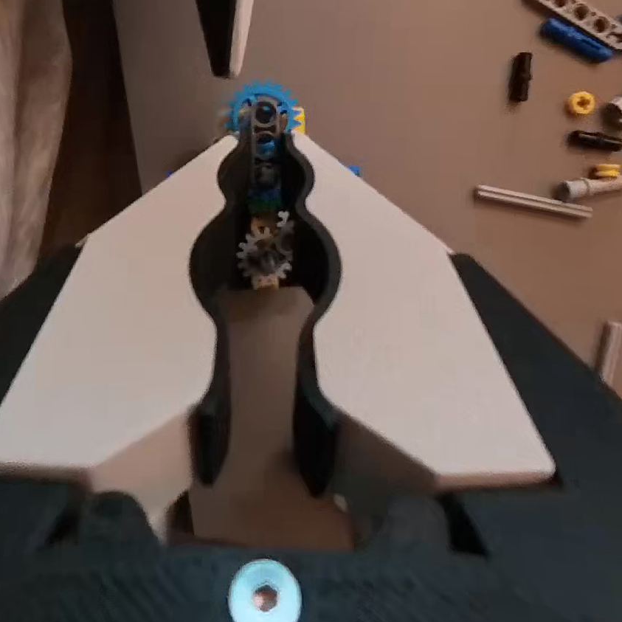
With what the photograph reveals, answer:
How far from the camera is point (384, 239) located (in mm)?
98

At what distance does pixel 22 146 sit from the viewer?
0.595 ft

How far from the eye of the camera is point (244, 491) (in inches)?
8.61

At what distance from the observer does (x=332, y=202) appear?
0.105 m

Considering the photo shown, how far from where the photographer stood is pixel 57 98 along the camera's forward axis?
0.591ft

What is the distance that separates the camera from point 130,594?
0.182 ft

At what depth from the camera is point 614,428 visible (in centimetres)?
7.5

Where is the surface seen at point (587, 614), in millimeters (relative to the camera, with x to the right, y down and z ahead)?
(22, 23, 57)

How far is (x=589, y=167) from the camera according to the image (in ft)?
0.670

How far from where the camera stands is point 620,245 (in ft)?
0.696

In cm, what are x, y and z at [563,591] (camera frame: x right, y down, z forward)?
(2.1, 2.2, 5.8)
